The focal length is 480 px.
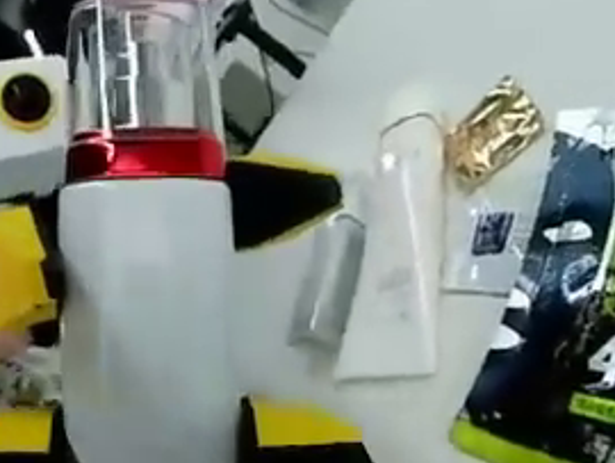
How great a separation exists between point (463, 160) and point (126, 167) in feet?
0.755

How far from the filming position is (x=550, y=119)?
0.235m

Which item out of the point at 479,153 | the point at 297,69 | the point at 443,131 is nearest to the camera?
the point at 479,153

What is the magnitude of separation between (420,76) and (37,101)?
0.300 metres

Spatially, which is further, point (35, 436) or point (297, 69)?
point (297, 69)

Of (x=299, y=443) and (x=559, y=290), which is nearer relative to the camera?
(x=299, y=443)

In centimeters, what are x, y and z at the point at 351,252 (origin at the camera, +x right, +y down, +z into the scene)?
(2.6, 1.2, 28.3)

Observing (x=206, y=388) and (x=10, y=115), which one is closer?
(x=206, y=388)

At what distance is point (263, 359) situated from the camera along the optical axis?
0.321 metres

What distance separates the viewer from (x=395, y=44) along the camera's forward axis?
451 millimetres

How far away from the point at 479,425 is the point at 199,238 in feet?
0.465

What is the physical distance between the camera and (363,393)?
0.237 m

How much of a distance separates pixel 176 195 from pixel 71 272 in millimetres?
27

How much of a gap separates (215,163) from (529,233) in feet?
0.541

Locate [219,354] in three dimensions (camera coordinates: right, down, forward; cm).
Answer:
(-1.7, 2.5, 9.6)

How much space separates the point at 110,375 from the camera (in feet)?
0.280

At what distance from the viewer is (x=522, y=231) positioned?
0.214m

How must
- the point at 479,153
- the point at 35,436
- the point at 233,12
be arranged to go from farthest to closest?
the point at 233,12
the point at 479,153
the point at 35,436

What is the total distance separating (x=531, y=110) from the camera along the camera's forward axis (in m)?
0.249

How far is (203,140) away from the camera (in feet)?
0.342

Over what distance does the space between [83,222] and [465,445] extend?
0.163 metres

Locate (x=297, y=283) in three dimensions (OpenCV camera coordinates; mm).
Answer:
(-7, 37, 349)

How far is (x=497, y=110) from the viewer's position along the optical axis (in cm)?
27.4
